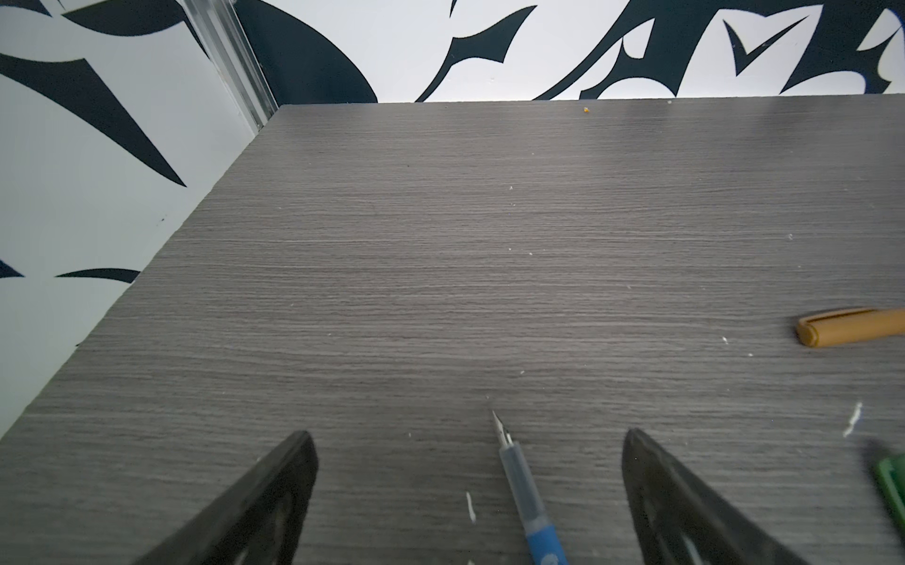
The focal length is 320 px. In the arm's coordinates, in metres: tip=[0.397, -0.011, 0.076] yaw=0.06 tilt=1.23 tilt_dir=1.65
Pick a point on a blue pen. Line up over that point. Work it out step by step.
Blue pen: at (545, 546)
Going straight down, the gripper lands at: (467, 497)
Error right in the image ≈ 0.029 m
Error up in the image ≈ -0.017 m
Image right, in the arm's axes = (cos(yaw), sin(yaw)) = (cos(0.06), sin(0.06)) = (0.998, 0.060)
Image up, in the arm's axes = (-sin(yaw), cos(yaw)) = (-0.060, 0.998)
Move = error right × image right + error up × image up = 0.029 × (0.998, 0.060) + (-0.017) × (-0.060, 0.998) = (0.030, -0.015) m
New position = tip + move = (0.397, -0.011) + (0.030, -0.015) = (0.427, -0.026) m
Length of the move = √(0.030² + (-0.015)²) = 0.034 m
Lined up before the move (within 0.02 m)? 0.034 ≥ 0.02, so no
